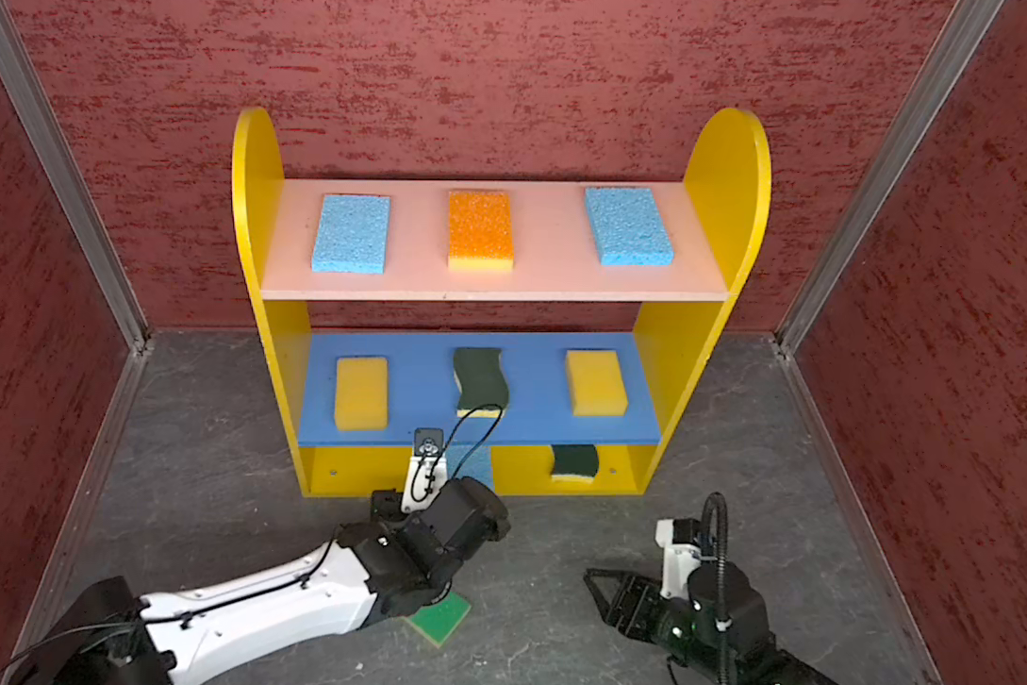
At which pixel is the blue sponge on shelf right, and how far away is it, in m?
(627, 227), 0.759 m
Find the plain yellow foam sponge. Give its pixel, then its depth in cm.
(361, 383), 95.3 cm
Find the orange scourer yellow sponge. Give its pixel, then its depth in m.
(479, 224), 0.748 m
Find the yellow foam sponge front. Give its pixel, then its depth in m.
(598, 388), 0.939 m
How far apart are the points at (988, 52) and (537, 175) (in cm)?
56.1
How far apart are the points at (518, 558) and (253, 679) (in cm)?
38.3
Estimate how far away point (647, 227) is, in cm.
75.7
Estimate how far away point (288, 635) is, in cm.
52.6
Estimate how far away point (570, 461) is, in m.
1.032
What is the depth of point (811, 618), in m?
0.908
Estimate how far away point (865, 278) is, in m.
1.065
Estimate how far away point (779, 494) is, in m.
1.032
